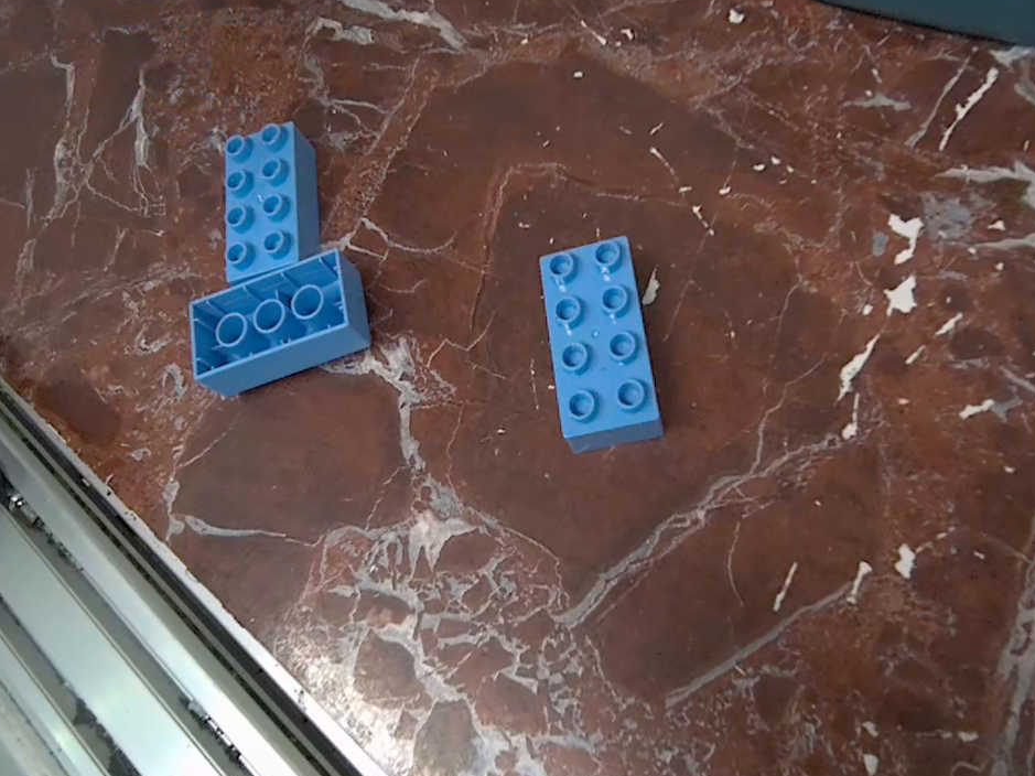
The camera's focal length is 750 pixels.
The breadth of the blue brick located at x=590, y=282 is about 3.1 cm.
